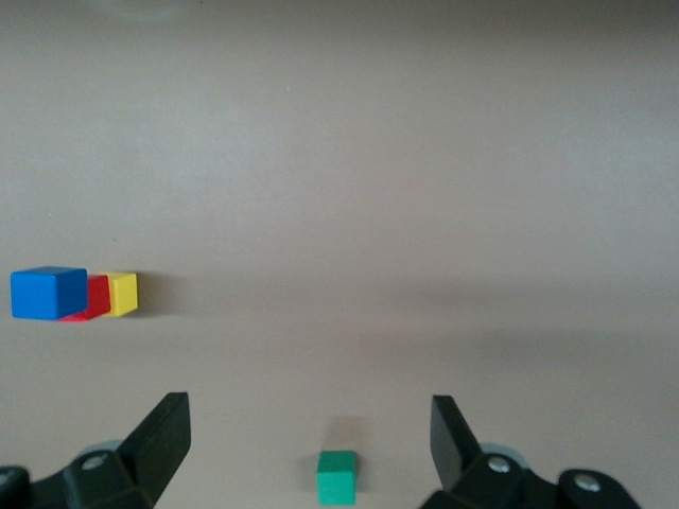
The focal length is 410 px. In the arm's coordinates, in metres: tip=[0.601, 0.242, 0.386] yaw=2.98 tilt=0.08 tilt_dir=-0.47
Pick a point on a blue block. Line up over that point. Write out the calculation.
Blue block: at (46, 292)
Spot straight below the gripper: (353, 273)
Offset right in the image: about -0.314 m
Offset up in the image: about 0.002 m
Image right, in the arm's axes = (cos(yaw), sin(yaw)) = (cos(2.98), sin(2.98)) = (-0.987, 0.161)
Image up, in the arm's axes = (-sin(yaw), cos(yaw)) = (-0.161, -0.987)
Move = offset right * image right + offset up * image up = -0.314 * (-0.987, 0.161) + 0.002 * (-0.161, -0.987) = (0.310, -0.053) m
Target = tip + move = (0.601, 0.242) + (0.310, -0.053) = (0.911, 0.189) m
Length of the move = sqrt(0.310^2 + (-0.053)^2) = 0.314 m
Already lined up (within 0.02 m)? 0.314 >= 0.02, so no
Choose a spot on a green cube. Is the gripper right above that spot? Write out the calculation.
Green cube: at (335, 472)
Spot straight below the gripper: (353, 273)
Offset right in the image: about -0.024 m
Offset up in the image: about -0.259 m
Image right, in the arm's axes = (cos(yaw), sin(yaw)) = (cos(2.98), sin(2.98)) = (-0.987, 0.161)
Image up, in the arm's axes = (-sin(yaw), cos(yaw)) = (-0.161, -0.987)
Move = offset right * image right + offset up * image up = -0.024 * (-0.987, 0.161) + (-0.259) * (-0.161, -0.987) = (0.065, 0.252) m
Target = tip + move = (0.601, 0.242) + (0.065, 0.252) = (0.666, 0.494) m
Length of the move = sqrt(0.065^2 + 0.252^2) = 0.260 m
Lined up (within 0.02 m)? 0.260 >= 0.02, so no
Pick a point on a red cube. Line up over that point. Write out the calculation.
Red cube: at (98, 283)
Spot straight below the gripper: (353, 273)
Offset right in the image: about -0.308 m
Offset up in the image: about -0.001 m
Image right, in the arm's axes = (cos(yaw), sin(yaw)) = (cos(2.98), sin(2.98)) = (-0.987, 0.161)
Image up, in the arm's axes = (-sin(yaw), cos(yaw)) = (-0.161, -0.987)
Move = offset right * image right + offset up * image up = -0.308 * (-0.987, 0.161) + (-0.001) * (-0.161, -0.987) = (0.304, -0.049) m
Target = tip + move = (0.601, 0.242) + (0.304, -0.049) = (0.905, 0.193) m
Length of the move = sqrt(0.304^2 + (-0.049)^2) = 0.308 m
Already lined up (within 0.02 m)? 0.308 >= 0.02, so no
